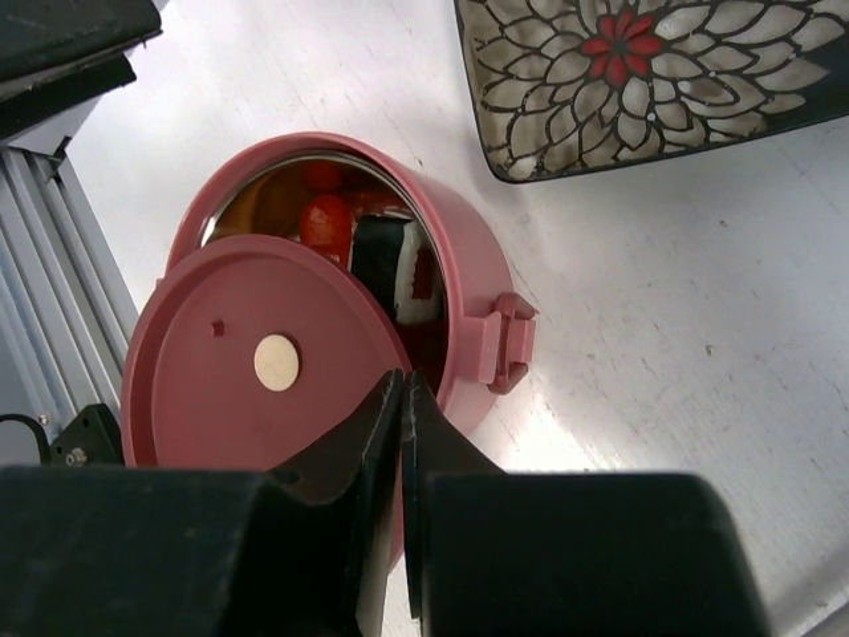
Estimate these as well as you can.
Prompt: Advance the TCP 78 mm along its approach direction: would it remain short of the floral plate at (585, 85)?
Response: Yes.

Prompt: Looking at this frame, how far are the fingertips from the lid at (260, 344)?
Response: Approximately 73 mm.

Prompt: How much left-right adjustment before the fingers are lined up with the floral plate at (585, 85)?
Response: Right 68 mm.

